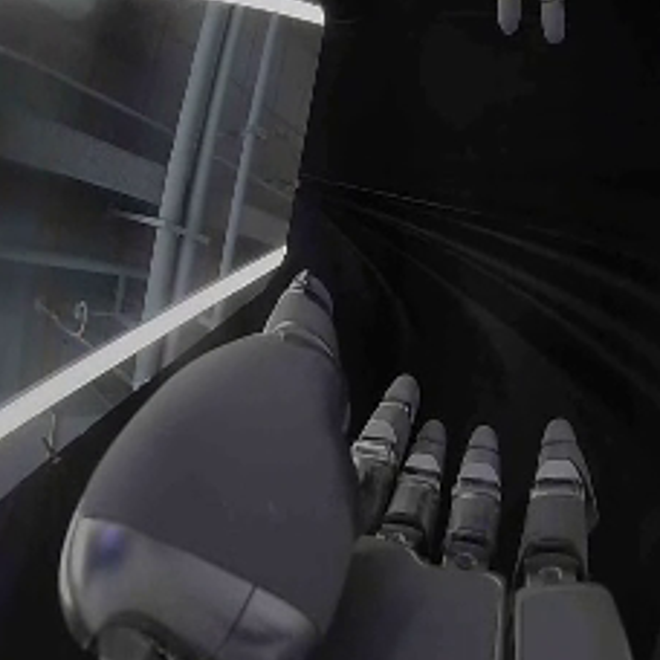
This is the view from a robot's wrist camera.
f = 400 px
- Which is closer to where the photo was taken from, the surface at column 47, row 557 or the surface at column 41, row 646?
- Going with the surface at column 41, row 646.
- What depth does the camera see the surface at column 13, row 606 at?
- Roughly 53.5 centimetres from the viewpoint.
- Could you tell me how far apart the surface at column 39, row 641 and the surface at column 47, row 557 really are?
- Roughly 15.8 centimetres in a straight line.
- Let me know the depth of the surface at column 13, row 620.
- I'd say 51.7 centimetres.
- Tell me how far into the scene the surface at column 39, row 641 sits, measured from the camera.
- Estimated at 51.5 centimetres.
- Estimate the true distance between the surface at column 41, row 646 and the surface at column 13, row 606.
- Roughly 9.5 centimetres.
